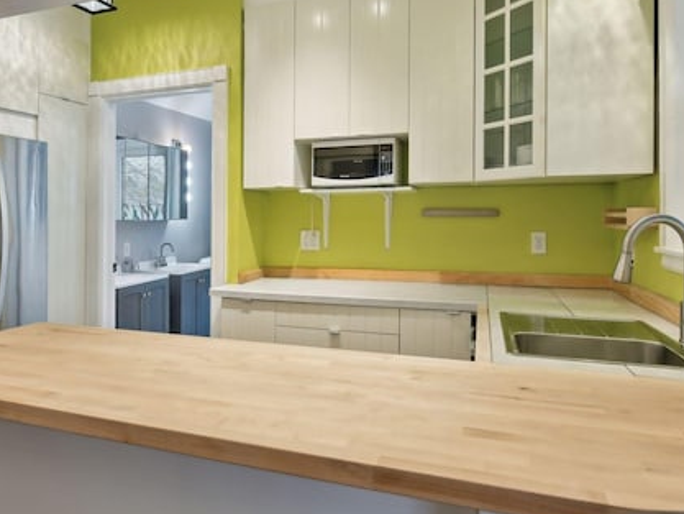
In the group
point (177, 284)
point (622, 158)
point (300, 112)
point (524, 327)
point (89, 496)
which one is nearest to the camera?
point (89, 496)

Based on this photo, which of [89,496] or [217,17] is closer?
[89,496]

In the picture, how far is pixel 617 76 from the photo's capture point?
2300 millimetres

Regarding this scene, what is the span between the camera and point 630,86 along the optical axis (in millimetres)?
2290

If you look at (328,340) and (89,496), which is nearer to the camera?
(89,496)

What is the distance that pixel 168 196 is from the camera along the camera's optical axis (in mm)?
4875

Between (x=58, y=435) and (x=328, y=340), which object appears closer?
(x=58, y=435)

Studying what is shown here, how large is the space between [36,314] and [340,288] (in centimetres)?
168

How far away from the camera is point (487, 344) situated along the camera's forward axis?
171 cm

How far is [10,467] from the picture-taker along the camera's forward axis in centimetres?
117

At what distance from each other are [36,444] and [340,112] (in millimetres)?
2192

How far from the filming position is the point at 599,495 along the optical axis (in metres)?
0.65

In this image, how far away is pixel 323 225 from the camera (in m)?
3.25

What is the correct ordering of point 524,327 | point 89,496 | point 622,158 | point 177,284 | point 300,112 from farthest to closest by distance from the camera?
point 177,284 > point 300,112 > point 622,158 > point 524,327 > point 89,496

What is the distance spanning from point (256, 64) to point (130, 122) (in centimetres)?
198

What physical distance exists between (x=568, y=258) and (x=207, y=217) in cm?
434

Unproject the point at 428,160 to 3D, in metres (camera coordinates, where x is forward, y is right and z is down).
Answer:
(2.72, 0.44, -0.51)

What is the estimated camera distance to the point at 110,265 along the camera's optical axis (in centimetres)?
324

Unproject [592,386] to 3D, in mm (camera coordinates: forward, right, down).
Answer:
(1074, 479, 247)

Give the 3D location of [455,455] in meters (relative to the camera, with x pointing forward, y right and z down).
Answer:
(0.73, 0.15, 0.27)

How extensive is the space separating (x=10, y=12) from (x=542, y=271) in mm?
2756

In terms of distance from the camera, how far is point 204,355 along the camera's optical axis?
1.20m

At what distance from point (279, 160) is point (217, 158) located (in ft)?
1.31
